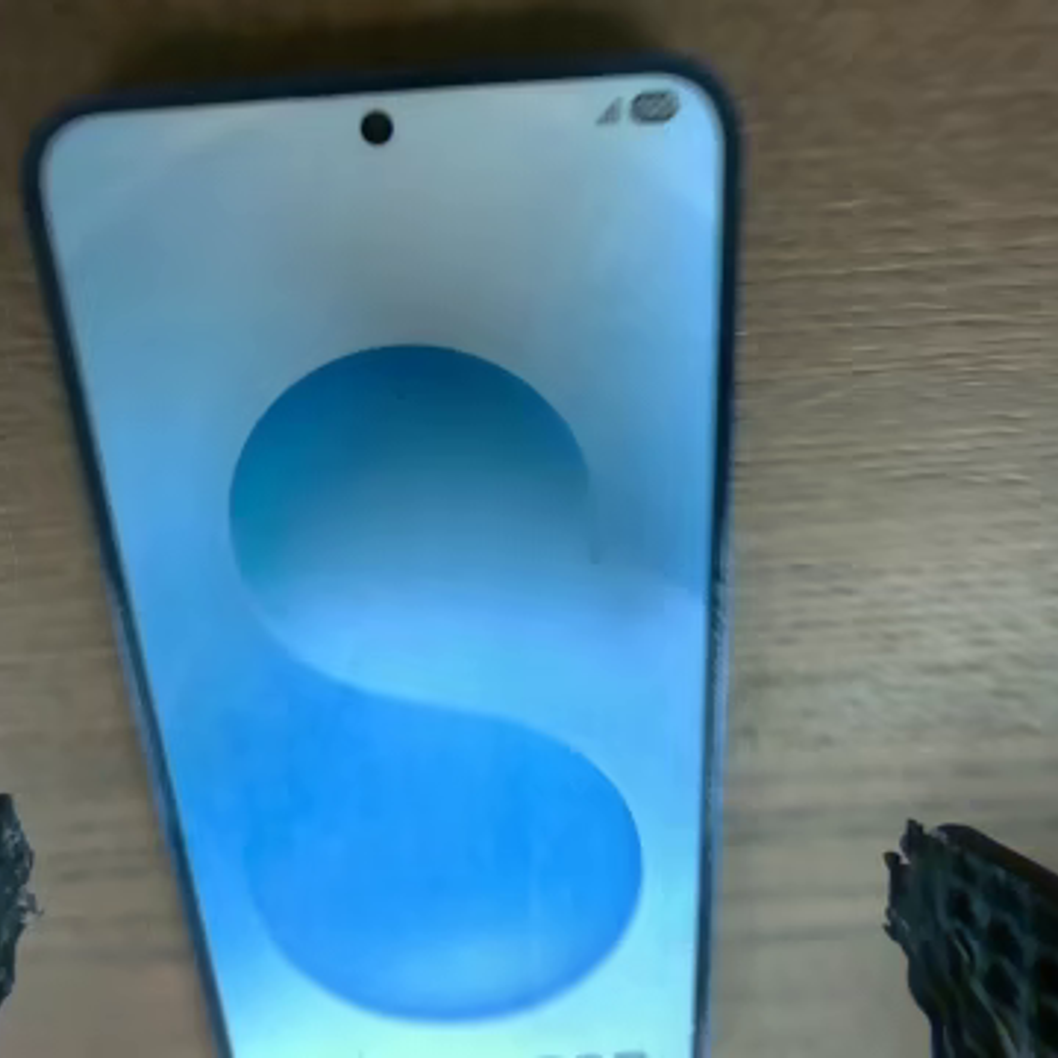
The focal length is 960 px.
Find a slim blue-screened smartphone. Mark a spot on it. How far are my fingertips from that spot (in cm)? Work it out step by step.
Where the fingertips would meet: at (468, 868), depth ≈ 9.5 cm
Slim blue-screened smartphone: at (389, 274), depth ≈ 10.2 cm
Forward = object depth - fingertip depth = 10.2 - 9.5 = 0.7 cm
Right of the fingertips ≈ -0.9 cm
Down from the fingertips ≈ -6.1 cm
Straight-line distance = √(forward² + right² + down²) = √(0.7² + (-0.9)² + (-6.1)²) = 6.2 cm
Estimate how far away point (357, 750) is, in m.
0.124
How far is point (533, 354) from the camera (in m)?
0.106
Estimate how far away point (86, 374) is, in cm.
10.6
